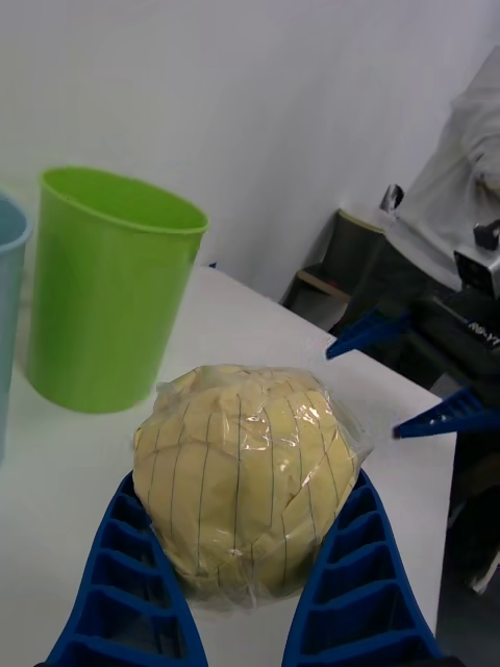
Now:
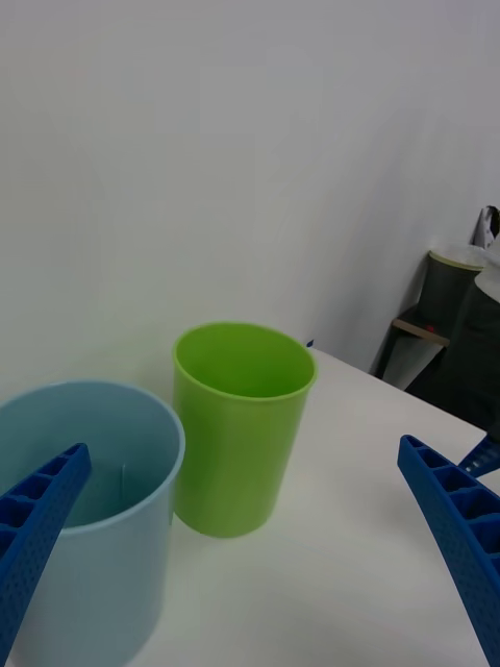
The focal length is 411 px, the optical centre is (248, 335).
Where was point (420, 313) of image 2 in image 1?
[324, 270]
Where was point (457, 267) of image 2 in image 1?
[363, 228]
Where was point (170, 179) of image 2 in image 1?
out of view
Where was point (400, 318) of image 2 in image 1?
[305, 270]
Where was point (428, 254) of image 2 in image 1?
[337, 212]
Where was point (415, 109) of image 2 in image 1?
[345, 38]
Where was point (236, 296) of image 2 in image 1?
[134, 173]
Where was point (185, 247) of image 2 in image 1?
[74, 79]
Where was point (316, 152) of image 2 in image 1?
[240, 33]
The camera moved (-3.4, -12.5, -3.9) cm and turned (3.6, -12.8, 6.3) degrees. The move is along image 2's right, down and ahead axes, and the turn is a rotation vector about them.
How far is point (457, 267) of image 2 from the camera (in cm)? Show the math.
Same point in image 1: (363, 228)
Lens distortion: small
With the camera's turn undone = (363, 228) rotated by (-3.6, 12.8, -6.3) degrees = (455, 229)
Shift in y = 229 − 267 = -38 px
Pixels from centre = 229 − 335 = -106 px
Depth = (focal length × move down − pixels from centre × move ahead) / shift = (411 × (-12.5) − (-106) × (-3.9)) / (-38) = (-5137.5 − 413.4) / (-38) = -5550.9 / (-38) = 146.1 cm
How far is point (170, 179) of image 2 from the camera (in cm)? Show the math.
Same point in image 1: out of view, so can't triangulate
Depth ≈ 49.2 cm
